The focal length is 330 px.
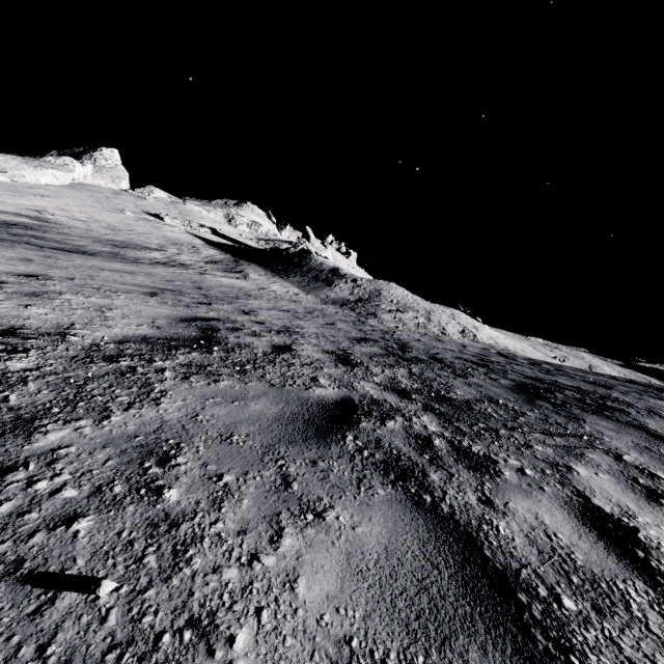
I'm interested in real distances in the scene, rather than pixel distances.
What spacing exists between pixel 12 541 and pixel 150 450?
0.71 metres

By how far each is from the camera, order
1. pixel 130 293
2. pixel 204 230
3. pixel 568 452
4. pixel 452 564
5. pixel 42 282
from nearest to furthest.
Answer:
pixel 452 564
pixel 568 452
pixel 42 282
pixel 130 293
pixel 204 230

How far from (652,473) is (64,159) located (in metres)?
49.5

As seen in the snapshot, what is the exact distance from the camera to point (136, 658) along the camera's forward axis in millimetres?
940

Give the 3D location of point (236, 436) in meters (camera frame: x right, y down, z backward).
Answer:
(-0.65, 0.70, -2.24)

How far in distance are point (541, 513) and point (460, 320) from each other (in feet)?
82.6

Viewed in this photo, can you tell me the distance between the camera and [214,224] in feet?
143

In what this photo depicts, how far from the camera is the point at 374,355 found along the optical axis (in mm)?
6559

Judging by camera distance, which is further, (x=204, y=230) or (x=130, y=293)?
(x=204, y=230)

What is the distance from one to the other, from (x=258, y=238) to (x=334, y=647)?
49.8 metres

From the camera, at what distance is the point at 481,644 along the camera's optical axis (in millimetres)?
1174

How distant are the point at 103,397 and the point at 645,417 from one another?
6719 millimetres

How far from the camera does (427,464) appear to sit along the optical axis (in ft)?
7.76

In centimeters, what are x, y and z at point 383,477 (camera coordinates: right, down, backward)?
(32, 91, -208)

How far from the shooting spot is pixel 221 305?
348 inches

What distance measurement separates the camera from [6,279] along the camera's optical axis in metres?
5.04

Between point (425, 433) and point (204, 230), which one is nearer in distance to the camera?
point (425, 433)

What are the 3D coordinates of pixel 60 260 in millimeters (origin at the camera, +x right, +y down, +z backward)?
(-7425, -1945, -9086)

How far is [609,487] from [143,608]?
10.2 feet

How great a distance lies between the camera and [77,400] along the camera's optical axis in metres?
2.30

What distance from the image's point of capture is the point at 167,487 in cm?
164

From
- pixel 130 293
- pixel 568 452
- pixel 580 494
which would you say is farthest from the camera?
pixel 130 293

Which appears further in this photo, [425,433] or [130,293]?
[130,293]
